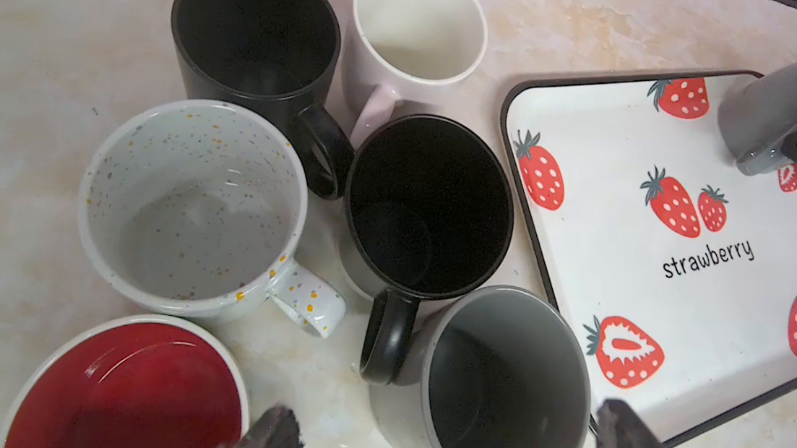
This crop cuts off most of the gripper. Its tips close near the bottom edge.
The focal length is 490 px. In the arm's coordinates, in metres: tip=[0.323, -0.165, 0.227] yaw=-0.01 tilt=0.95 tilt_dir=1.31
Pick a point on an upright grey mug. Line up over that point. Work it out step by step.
Upright grey mug: pixel (507, 399)
Spot straight below the gripper: (316, 420)
Offset right in the image ≈ 0.102 m
Offset up in the image ≈ 0.009 m
Image right, in the arm's axes = (cos(yaw), sin(yaw)) = (cos(-0.01), sin(-0.01)) = (1.000, -0.010)
Image up, in the arm's axes = (-sin(yaw), cos(yaw)) = (0.010, 1.000)
Move = offset right · image right + offset up · image up = 0.102 · (1.000, -0.010) + 0.009 · (0.010, 1.000) = (0.102, 0.008) m
Target = tip + move = (0.323, -0.165) + (0.102, 0.008) = (0.425, -0.157) m
Length of the move = √(0.102² + 0.008²) = 0.102 m
Already lined up (within 0.02 m)? 0.102 ≥ 0.02, so no
